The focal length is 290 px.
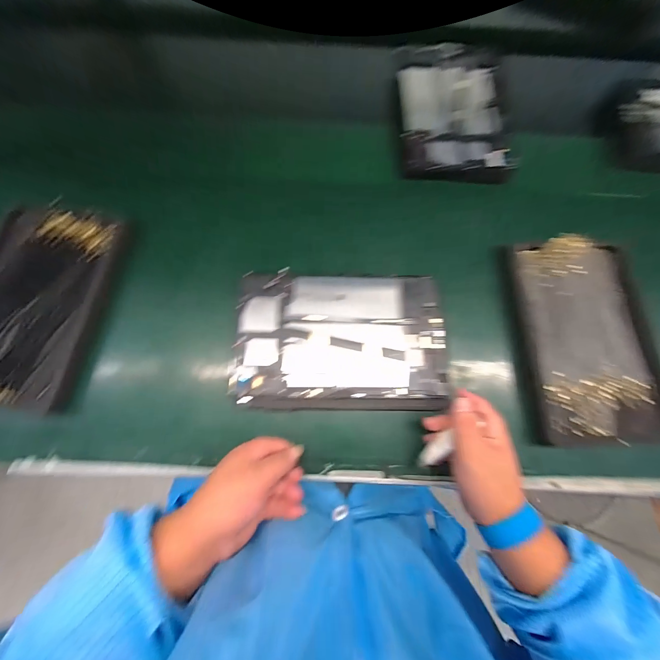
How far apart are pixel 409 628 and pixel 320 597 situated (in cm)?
6.5

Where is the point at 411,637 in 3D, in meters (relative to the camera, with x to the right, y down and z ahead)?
(0.056, 0.212, 0.199)

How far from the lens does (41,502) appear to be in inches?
34.90

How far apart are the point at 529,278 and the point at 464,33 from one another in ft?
3.867

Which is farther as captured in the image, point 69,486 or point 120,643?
point 69,486

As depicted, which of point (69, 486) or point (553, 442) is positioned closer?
point (553, 442)

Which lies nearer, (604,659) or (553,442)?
(604,659)

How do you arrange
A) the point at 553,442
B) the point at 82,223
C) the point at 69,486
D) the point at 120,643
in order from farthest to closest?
the point at 69,486
the point at 82,223
the point at 553,442
the point at 120,643

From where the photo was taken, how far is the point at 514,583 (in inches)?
9.57

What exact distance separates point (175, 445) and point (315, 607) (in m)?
0.205

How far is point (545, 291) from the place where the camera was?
0.351 metres

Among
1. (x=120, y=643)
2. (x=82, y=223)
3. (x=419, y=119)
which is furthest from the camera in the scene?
(x=419, y=119)

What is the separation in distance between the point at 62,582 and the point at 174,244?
0.334 m

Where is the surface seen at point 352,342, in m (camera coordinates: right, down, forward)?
(0.027, 0.015, 0.338)

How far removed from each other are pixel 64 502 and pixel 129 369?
98.9 centimetres

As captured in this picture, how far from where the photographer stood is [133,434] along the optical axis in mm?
312

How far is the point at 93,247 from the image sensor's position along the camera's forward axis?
1.160 ft

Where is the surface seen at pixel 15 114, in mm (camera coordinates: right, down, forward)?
(-671, -461, 616)

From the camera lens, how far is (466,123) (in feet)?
1.389

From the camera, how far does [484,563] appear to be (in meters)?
0.269

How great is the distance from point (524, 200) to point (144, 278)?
68.9cm

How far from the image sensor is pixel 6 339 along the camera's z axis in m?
0.322

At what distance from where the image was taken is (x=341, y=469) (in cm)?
31.9
